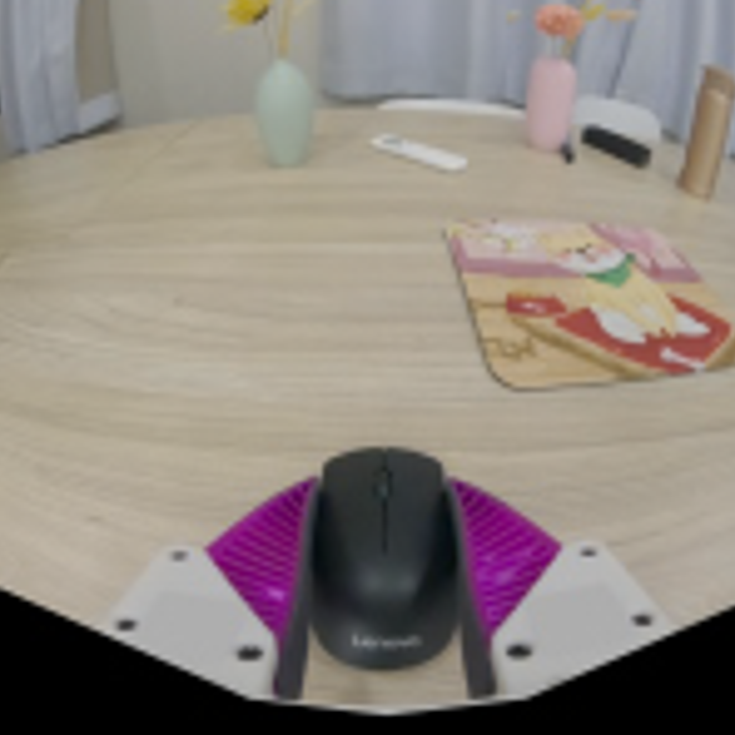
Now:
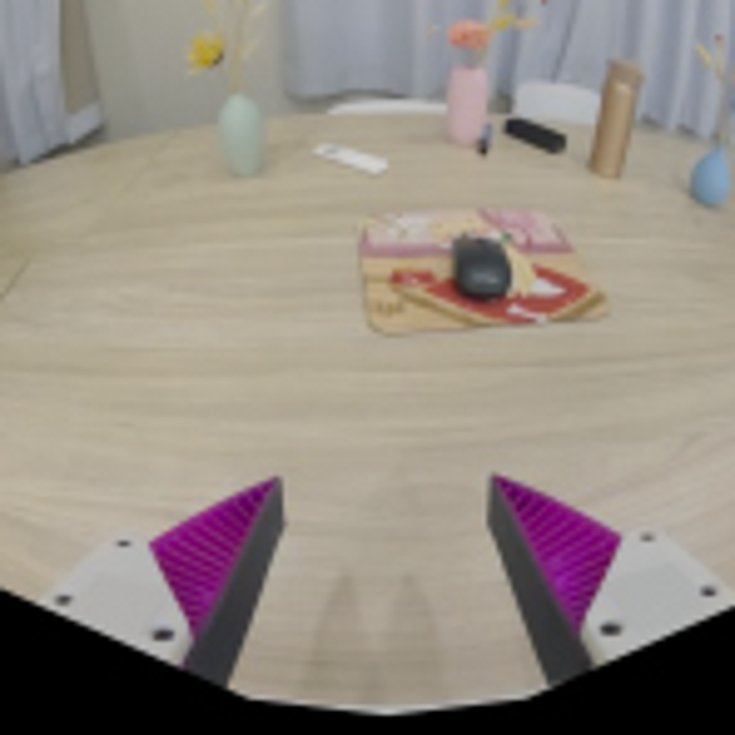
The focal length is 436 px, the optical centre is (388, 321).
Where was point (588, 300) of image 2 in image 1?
[734, 341]
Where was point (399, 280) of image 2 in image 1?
[518, 308]
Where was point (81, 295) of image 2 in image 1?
[59, 303]
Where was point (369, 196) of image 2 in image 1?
[451, 196]
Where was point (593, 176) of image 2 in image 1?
[684, 194]
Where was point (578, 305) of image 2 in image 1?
[727, 347]
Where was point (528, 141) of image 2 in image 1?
[609, 152]
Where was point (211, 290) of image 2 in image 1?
[240, 308]
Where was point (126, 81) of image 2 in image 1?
[147, 70]
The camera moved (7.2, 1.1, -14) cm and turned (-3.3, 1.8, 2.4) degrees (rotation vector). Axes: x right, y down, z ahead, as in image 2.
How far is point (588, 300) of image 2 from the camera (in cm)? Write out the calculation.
Match in image 1: (734, 341)
Lens distortion: too large to triangulate
Estimated depth ≈ 43.2 cm
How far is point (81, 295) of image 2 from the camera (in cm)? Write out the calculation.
Match in image 1: (59, 303)
Lens distortion: too large to triangulate
Estimated depth ≈ 43.3 cm
